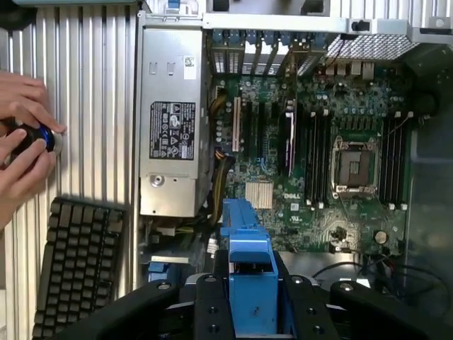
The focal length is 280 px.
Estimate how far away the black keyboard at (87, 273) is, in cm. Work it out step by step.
Physical size: about 11.8 cm
Edges: (43, 267), (113, 277)
Apparent size = sqrt((113 - 43)^2 + (277 - 267)^2) = 71 px
Depth = focal length * physical size / apparent size = 280 * 11.8 / 71 = 46.5 cm
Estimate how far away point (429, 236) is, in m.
0.406
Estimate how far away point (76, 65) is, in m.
0.476
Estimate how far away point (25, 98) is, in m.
0.438
